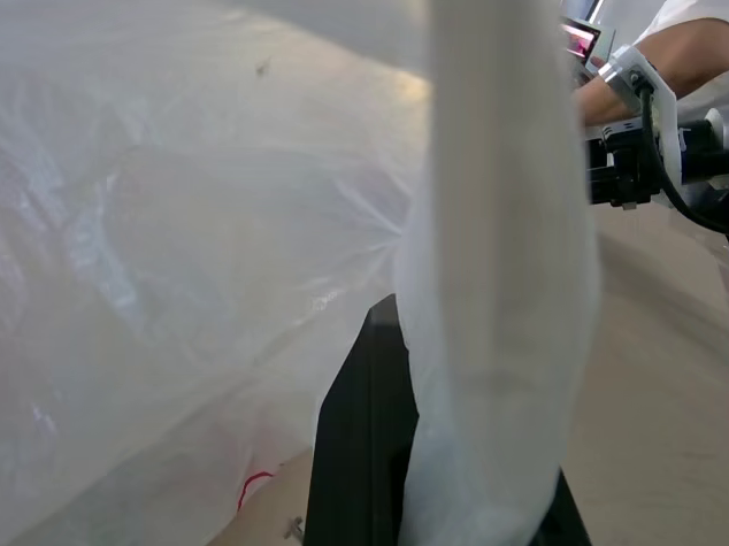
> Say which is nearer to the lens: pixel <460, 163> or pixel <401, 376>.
Pixel <401, 376>.
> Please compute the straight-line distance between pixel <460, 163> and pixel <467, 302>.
4.6 centimeters.
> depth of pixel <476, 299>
7.9 centimeters.
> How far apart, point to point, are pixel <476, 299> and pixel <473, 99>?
6.0 centimeters.
